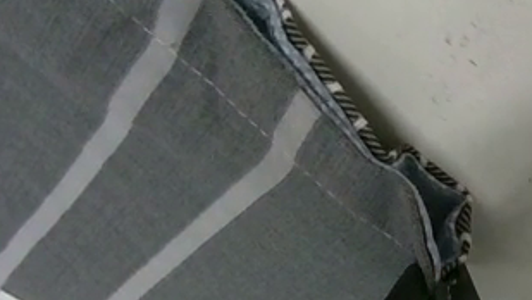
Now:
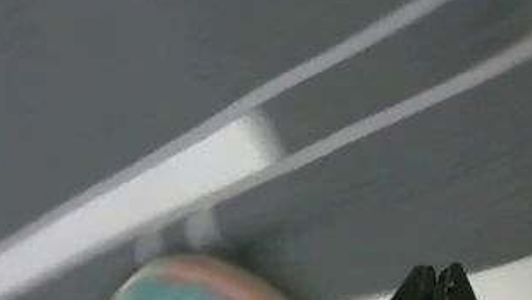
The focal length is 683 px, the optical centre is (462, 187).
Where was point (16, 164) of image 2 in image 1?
out of view
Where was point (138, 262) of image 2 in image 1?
out of view
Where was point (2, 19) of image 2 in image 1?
out of view
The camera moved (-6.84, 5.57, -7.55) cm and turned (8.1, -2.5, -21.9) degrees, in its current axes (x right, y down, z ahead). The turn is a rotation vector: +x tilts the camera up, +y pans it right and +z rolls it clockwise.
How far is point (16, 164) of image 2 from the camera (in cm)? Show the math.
In image 1: out of view, so can't triangulate
Estimated depth ≈ 45.9 cm
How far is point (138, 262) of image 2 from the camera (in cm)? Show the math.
In image 1: out of view, so can't triangulate
Estimated depth ≈ 41.6 cm
